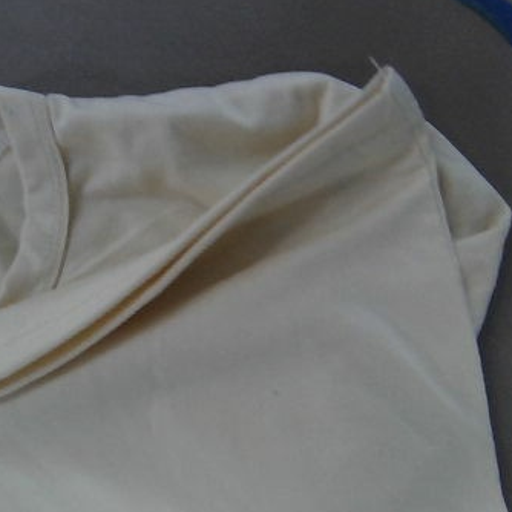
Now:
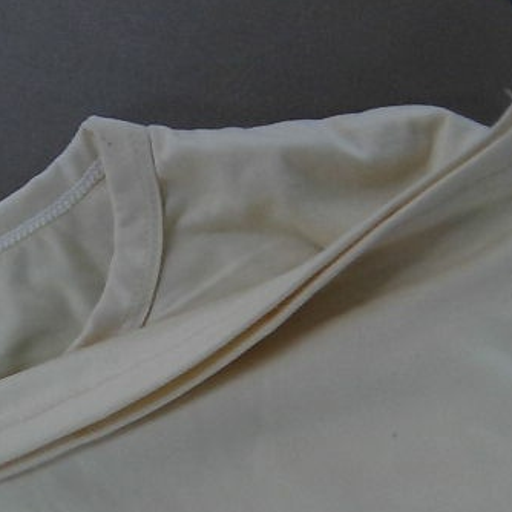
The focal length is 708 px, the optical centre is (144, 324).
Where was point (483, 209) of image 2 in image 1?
[367, 173]
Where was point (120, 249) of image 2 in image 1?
[30, 214]
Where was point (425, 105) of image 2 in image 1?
[310, 71]
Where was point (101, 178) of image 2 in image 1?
[10, 146]
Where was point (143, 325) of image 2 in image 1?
[54, 287]
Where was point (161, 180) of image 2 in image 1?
[62, 147]
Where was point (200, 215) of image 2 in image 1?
[102, 181]
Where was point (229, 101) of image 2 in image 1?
[127, 70]
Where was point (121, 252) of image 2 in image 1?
[31, 217]
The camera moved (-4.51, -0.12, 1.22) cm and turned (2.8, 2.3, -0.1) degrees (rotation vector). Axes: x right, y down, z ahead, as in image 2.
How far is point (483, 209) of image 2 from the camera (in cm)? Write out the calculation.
Match in image 1: (367, 173)
Lens distortion: small
Corrected for the turn = (367, 173) rotated by (-2.8, -2.3, 0.1) degrees = (334, 211)
Parallax in x = 334 - 483 = -149 px
Pixels from centre = 334 - 144 = 190 px
Depth = (focal length * move right - pixels from centre * move ahead) / parallax = (708 * (-4.51) - 190 * 1.22) / (-149) = (-3193.08 - 231.8) / (-149) = -3424.88 / (-149) = 23.0 cm
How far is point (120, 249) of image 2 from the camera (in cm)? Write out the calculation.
Match in image 1: (30, 214)
Lens distortion: small
Corrected for the turn = (30, 214) rotated by (-2.8, -2.3, 0.1) degrees = (2, 248)
Parallax in x = 2 - 120 = -118 px
Pixels from centre = 2 - 144 = -142 px
Depth = (focal length * move right - pixels from centre * move ahead) / parallax = (708 * (-4.51) - (-142) * 1.22) / (-118) = (-3193.08 - (-173.24)) / (-118) = -3019.84 / (-118) = 25.6 cm
